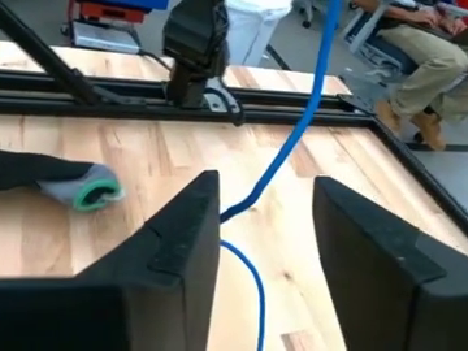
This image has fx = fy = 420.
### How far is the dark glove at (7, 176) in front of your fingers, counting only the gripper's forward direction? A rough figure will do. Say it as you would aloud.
Twenty-seven centimetres.

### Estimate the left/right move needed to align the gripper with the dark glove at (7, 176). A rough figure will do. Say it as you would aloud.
Left twenty-three centimetres.

